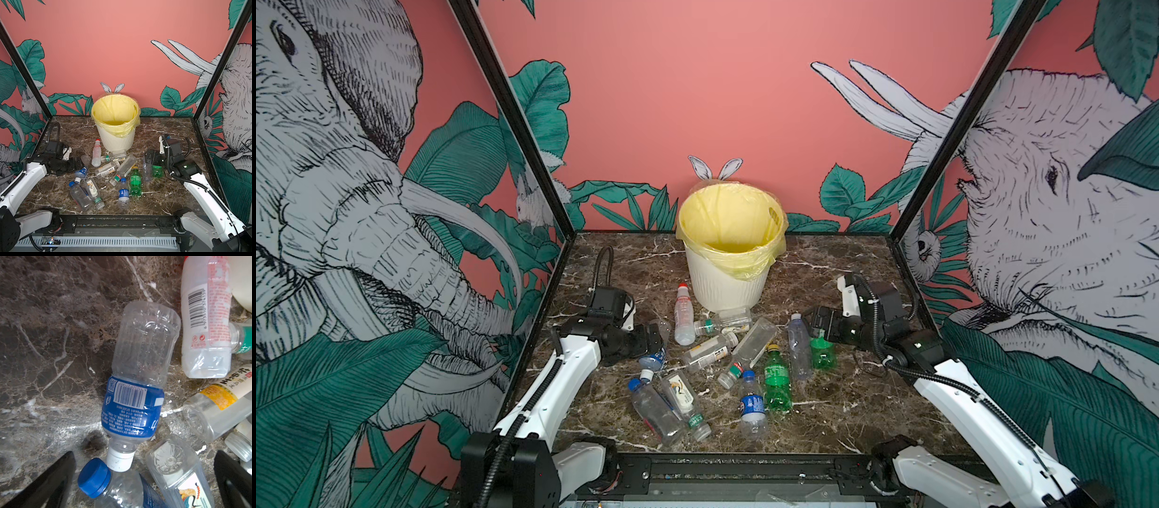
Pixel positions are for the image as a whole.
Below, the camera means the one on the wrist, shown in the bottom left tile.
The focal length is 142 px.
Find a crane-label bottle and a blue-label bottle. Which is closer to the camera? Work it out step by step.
Crane-label bottle: pixel (177, 471), depth ~ 16.2 cm
Blue-label bottle: pixel (133, 406), depth ~ 12.7 cm
Compare the depths: 12.7 < 16.2
Closer: blue-label bottle
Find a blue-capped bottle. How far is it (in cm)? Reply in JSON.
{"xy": [94, 477], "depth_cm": 14.4}
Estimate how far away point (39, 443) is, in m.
0.16
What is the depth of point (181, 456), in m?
0.18
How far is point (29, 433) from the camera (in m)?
0.16
